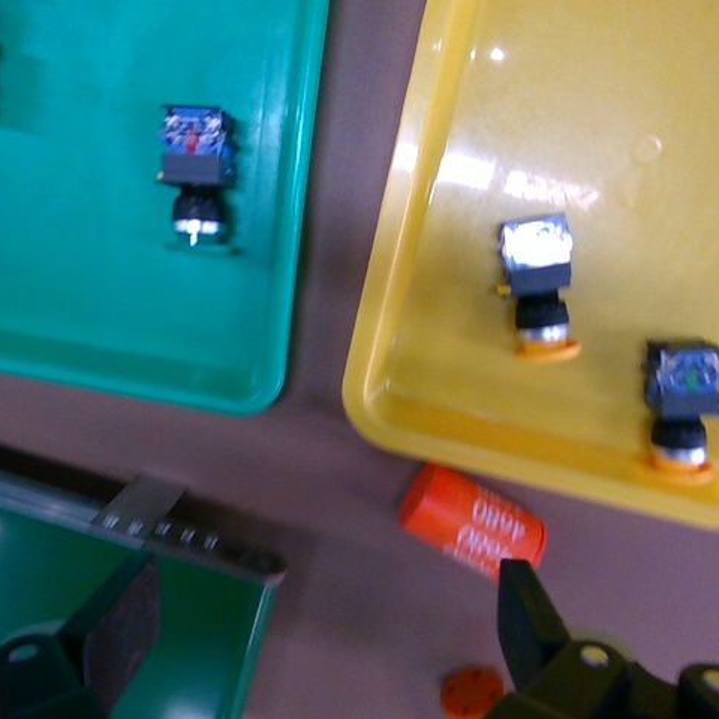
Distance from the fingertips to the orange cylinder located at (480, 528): 201 millimeters.
